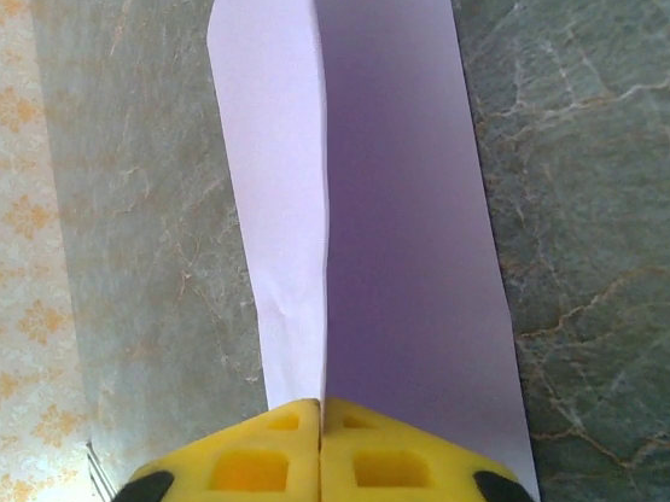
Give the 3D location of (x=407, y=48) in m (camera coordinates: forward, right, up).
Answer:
(0.102, 0.016, 0.044)

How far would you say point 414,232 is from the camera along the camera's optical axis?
0.351 feet

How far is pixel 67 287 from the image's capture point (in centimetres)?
62.9

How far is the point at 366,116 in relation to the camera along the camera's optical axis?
114 mm

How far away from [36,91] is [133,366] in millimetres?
467

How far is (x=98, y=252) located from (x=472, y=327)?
1.284ft

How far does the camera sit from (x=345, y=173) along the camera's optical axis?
0.122m

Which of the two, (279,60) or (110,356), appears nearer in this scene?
(279,60)

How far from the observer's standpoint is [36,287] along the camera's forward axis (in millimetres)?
606

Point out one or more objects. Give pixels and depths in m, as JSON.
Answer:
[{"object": "paper", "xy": [390, 199], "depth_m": 0.111}]

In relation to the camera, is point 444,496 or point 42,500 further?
point 42,500

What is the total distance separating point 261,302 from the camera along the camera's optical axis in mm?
172

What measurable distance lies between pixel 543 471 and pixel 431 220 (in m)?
0.054

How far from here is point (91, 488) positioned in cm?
64.4

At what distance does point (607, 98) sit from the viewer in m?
0.074

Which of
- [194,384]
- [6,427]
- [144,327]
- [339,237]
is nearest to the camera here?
[339,237]

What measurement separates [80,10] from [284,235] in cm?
33.1

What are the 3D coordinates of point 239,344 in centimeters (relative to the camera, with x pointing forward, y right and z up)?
(19.6, -4.0, -3.9)
